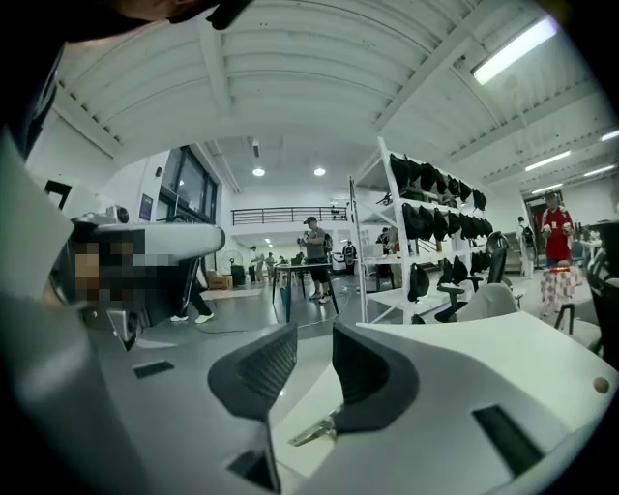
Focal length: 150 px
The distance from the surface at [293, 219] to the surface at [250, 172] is 3.10 m.
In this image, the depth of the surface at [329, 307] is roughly 2.47 m.
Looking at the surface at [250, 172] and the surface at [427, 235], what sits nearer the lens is the surface at [427, 235].
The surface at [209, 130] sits 1.30 m from the camera.
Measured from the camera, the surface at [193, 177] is 4.03 m away.
